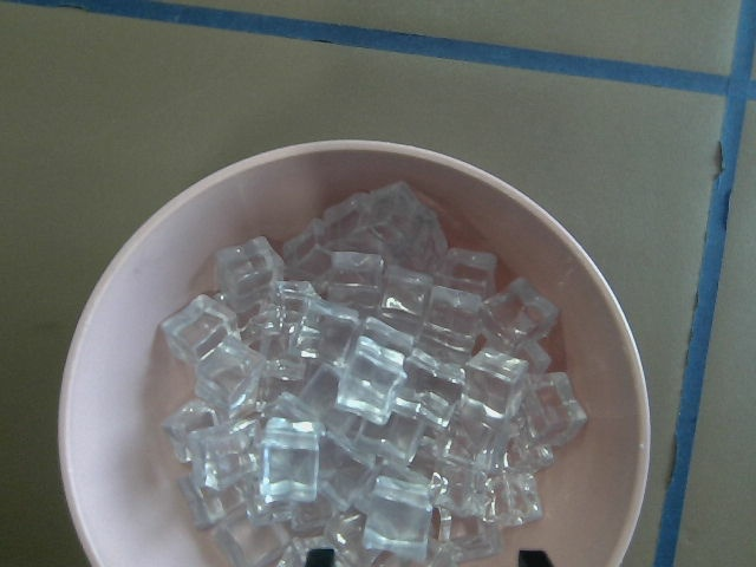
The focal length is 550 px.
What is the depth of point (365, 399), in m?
0.217
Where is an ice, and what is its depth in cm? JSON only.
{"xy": [206, 321], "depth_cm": 23.6}
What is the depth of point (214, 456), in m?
0.224
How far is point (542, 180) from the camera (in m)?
0.280
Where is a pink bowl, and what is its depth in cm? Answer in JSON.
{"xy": [122, 380], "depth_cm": 21.6}
